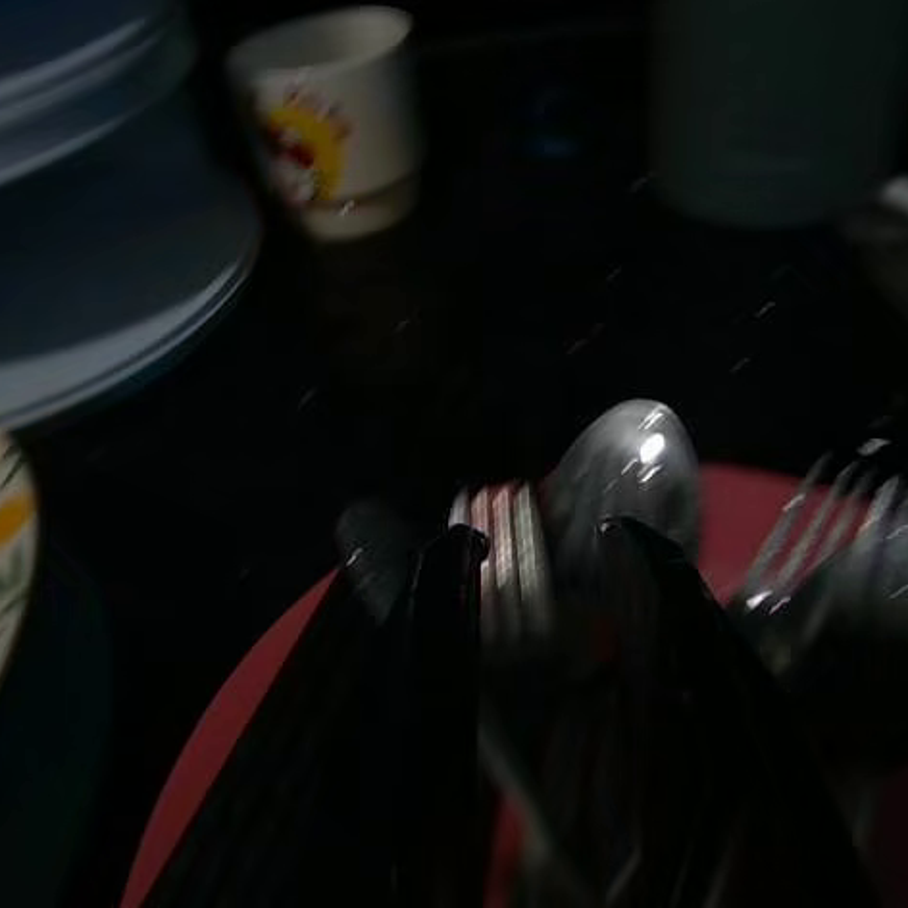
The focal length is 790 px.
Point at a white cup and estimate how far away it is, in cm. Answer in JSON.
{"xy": [322, 81], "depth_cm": 32.0}
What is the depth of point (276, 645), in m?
0.194
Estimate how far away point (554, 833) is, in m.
0.154
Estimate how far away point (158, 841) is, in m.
0.161
